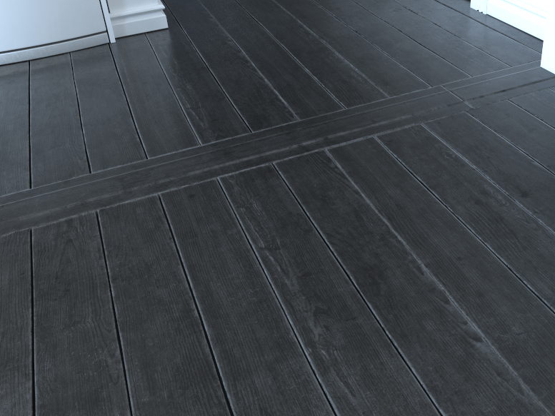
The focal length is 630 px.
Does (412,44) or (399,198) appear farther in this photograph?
(412,44)

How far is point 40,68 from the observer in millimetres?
2702

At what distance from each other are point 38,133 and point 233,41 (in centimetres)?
97

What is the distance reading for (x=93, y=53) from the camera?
280 centimetres

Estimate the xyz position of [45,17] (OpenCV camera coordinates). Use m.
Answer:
(-1.01, -0.83, 2.70)

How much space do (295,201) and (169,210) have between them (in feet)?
1.14

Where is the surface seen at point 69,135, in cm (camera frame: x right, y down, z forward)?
(-71, -25, 218)

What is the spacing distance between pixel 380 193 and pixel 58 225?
0.88m

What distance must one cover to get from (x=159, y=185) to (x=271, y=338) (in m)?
0.69

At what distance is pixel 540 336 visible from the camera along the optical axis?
50.8 inches

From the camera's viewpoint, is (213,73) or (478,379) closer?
(478,379)

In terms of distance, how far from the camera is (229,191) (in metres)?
1.81

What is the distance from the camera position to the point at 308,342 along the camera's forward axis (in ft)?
4.41

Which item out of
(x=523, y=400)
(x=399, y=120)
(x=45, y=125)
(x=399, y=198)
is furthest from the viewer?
(x=45, y=125)

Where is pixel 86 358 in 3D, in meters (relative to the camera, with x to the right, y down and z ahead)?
(-0.40, 0.31, 1.38)

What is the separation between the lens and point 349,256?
1.54m

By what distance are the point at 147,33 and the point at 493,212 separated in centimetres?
197

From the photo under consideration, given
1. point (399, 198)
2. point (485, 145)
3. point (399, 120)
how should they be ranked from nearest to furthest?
point (399, 198) < point (485, 145) < point (399, 120)

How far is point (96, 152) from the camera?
2.07 metres

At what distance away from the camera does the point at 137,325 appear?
143cm

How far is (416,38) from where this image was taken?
8.53 feet

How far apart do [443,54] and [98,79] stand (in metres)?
1.40
